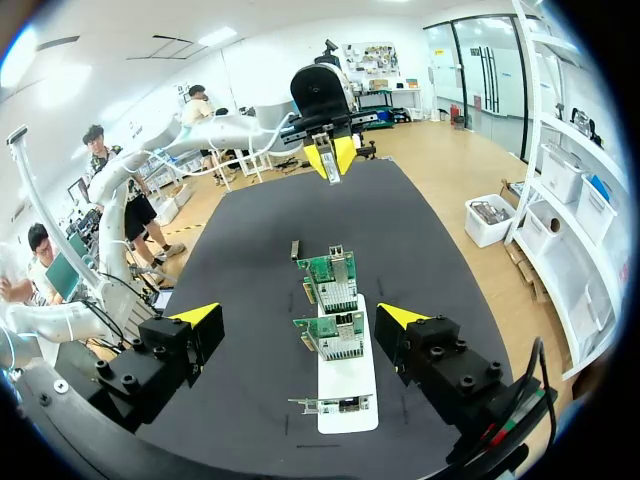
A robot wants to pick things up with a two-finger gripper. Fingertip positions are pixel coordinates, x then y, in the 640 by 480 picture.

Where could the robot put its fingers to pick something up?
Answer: [[291, 332], [375, 330]]

